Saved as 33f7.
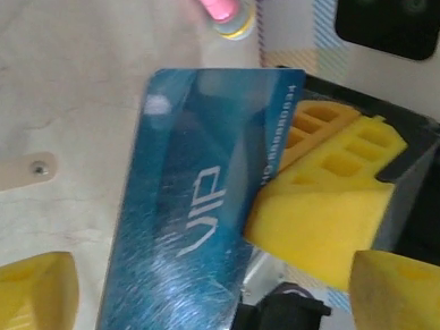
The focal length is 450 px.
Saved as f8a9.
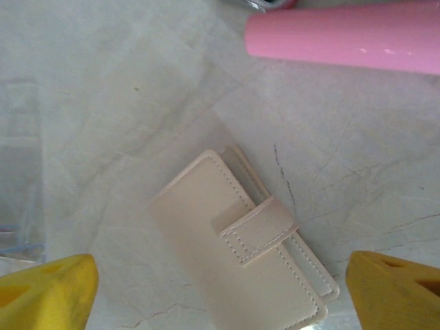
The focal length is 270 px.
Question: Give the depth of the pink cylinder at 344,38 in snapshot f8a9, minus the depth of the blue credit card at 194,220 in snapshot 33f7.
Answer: 27 mm

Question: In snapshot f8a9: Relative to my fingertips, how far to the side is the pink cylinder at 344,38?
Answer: right by 56 mm

